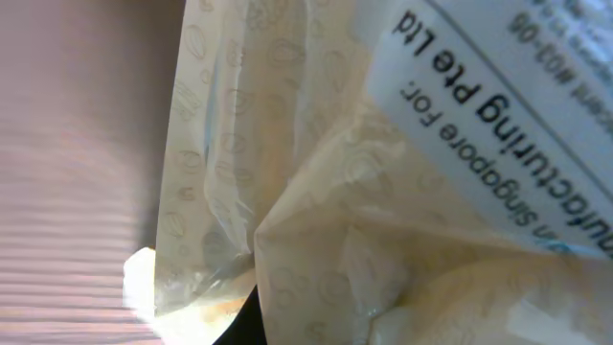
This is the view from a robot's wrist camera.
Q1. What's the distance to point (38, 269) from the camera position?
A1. 139 millimeters

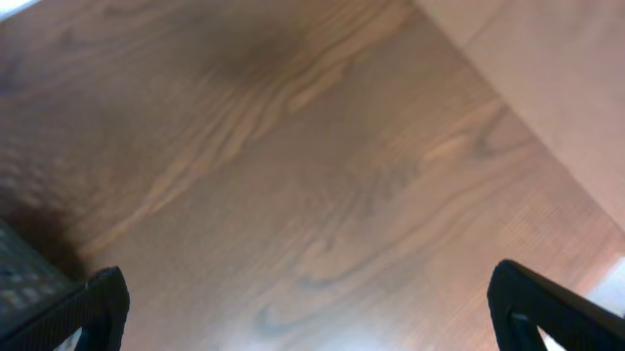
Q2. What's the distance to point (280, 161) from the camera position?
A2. 431 millimeters

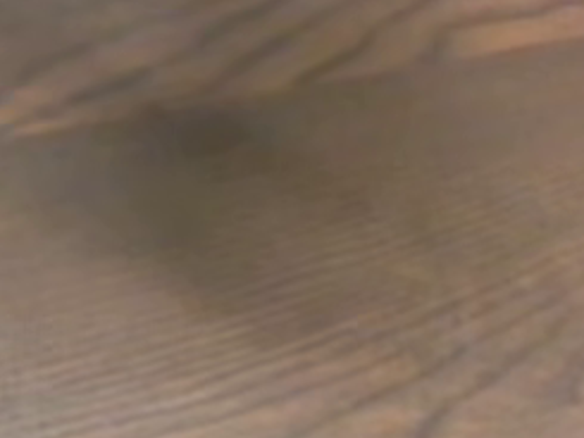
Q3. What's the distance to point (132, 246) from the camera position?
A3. 347 millimeters

